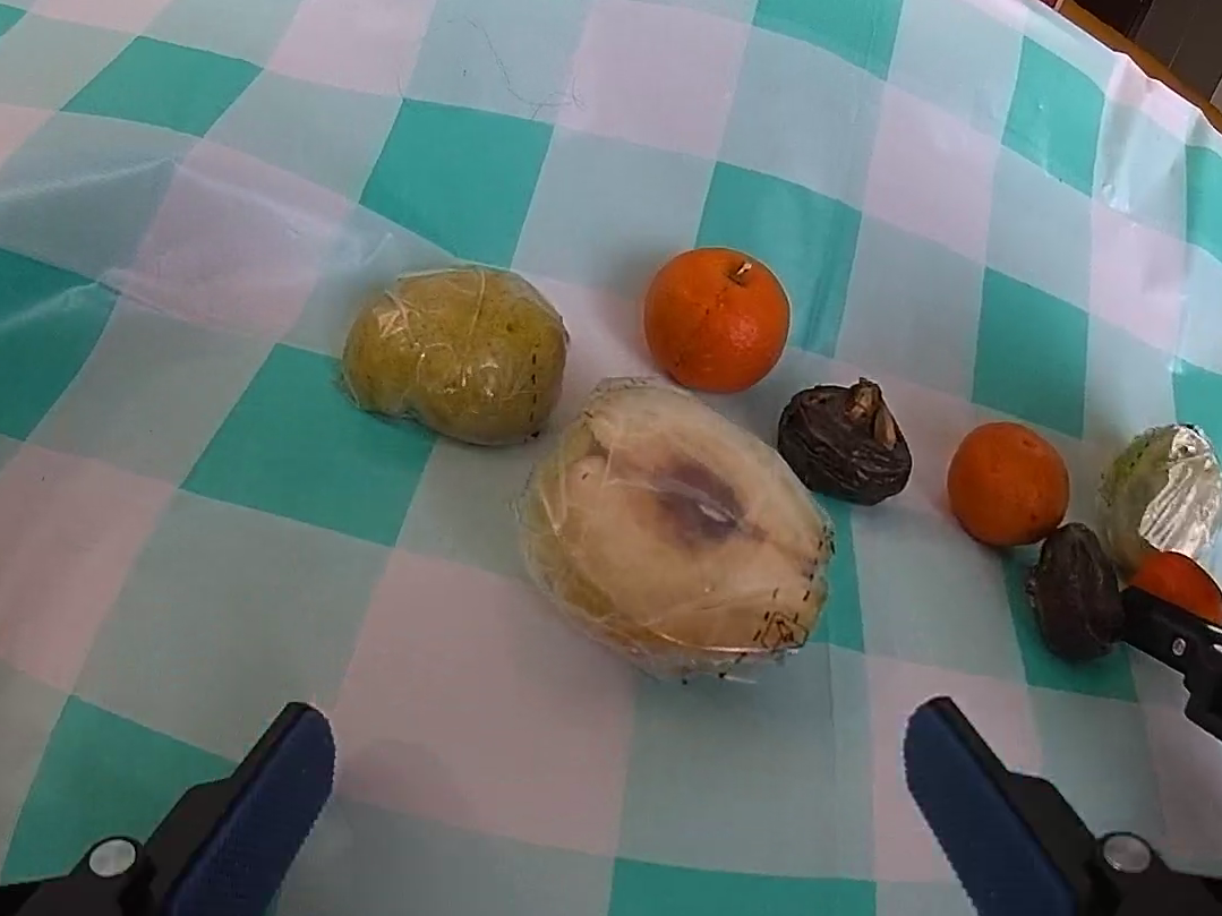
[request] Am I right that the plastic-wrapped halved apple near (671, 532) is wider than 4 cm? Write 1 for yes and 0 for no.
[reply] 1
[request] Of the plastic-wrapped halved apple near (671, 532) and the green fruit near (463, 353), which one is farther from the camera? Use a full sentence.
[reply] Comparing the plastic-wrapped halved apple near (671, 532) and the green fruit near (463, 353), the more distant object is the green fruit.
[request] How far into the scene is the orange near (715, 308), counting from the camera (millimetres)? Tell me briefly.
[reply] The orange near (715, 308) sits 188 mm from the camera.
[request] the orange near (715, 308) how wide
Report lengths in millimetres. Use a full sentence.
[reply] The span of the orange near (715, 308) from edge to edge is 43 mm.
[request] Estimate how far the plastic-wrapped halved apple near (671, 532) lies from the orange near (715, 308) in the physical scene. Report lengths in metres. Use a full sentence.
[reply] The Euclidean distance from the orange near (715, 308) to the plastic-wrapped halved apple near (671, 532) measures 0.086 m.
